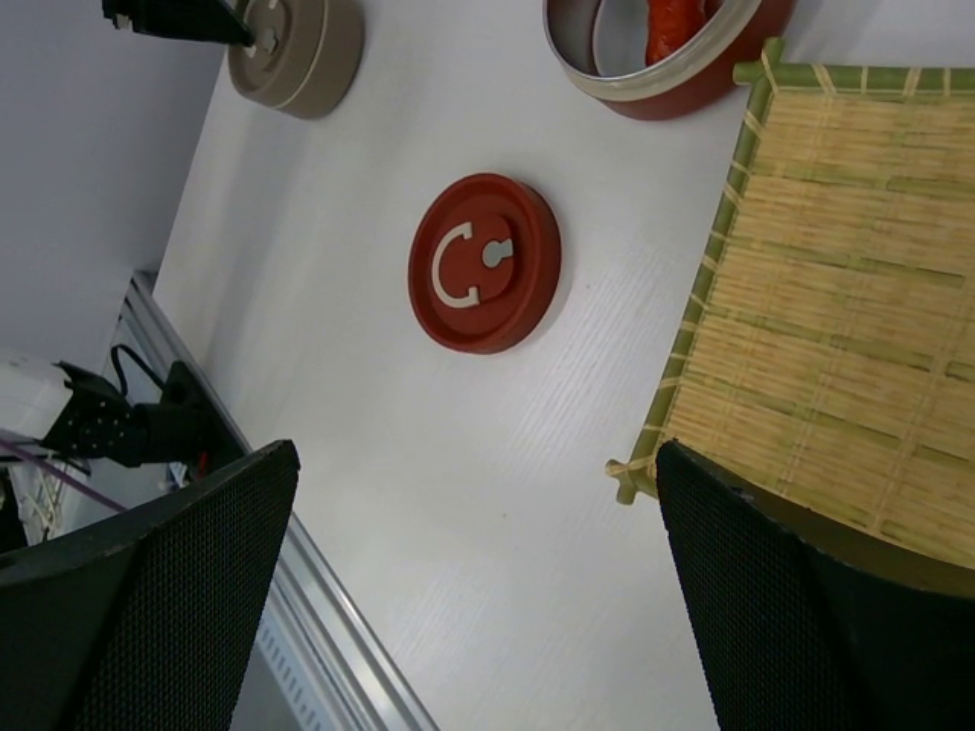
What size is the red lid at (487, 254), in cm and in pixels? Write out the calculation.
True size ≈ 11.1 cm
Opposite edges: (456, 349), (513, 180)
Size in pixels = √((513 - 456)² + (349 - 180)²) = 178 px
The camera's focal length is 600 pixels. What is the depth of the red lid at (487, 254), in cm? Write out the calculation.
Distance = focal length × true size / size in pixels = 600 × 11.1 / 178 = 37.4 cm
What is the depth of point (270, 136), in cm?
59.4
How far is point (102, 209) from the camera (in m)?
0.74
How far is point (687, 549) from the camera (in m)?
0.13
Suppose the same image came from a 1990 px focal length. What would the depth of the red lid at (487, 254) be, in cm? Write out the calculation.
Distance = focal length × true size / size in pixels = 1990 × 11.1 / 178 = 124.1 cm
